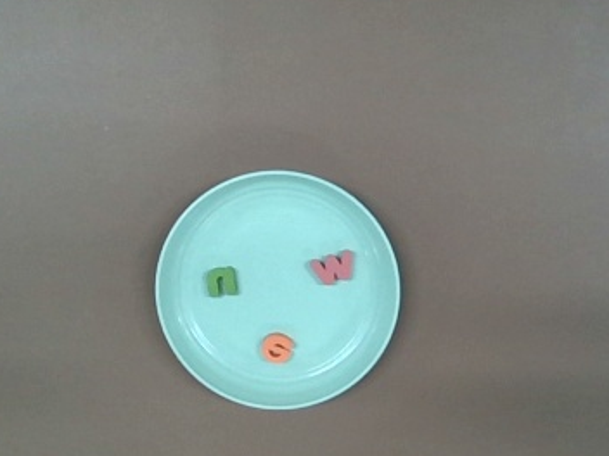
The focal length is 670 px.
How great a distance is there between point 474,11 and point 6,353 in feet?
1.60

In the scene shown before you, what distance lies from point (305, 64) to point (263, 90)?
0.129 feet

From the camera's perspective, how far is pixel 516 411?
57.1cm

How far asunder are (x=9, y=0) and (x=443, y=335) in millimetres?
451

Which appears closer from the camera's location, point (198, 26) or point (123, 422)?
point (198, 26)

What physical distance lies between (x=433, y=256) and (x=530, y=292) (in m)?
0.09

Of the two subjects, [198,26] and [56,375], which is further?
[56,375]

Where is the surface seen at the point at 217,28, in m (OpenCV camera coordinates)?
(-0.070, -0.160, 0.544)

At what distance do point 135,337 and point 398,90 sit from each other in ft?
1.00

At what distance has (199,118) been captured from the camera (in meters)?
0.55

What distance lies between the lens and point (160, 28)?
545 millimetres

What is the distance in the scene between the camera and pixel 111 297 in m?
0.57

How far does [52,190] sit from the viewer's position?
0.56 m

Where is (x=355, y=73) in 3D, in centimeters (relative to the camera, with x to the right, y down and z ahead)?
(4.1, -12.4, 54.4)

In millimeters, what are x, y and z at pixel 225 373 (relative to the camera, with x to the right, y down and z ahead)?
(-67, 124, 565)

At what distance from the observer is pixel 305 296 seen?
56.2cm

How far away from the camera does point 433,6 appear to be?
536mm

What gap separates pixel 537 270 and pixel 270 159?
241 millimetres

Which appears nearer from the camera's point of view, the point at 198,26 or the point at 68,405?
the point at 198,26

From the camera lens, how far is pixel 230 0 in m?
0.54

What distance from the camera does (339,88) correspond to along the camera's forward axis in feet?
1.79
